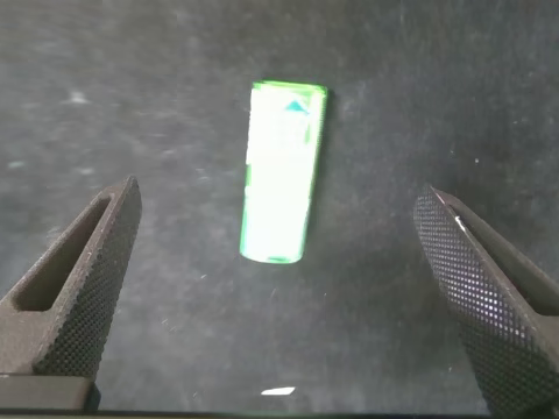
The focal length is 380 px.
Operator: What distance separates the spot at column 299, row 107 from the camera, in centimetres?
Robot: 15.2 centimetres
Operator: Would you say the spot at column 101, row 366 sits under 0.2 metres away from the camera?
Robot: no
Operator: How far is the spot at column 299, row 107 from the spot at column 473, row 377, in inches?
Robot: 7.7 inches
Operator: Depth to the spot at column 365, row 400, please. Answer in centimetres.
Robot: 24.4 centimetres
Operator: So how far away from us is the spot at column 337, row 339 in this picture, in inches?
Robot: 8.8 inches
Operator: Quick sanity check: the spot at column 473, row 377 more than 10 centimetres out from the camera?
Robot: yes
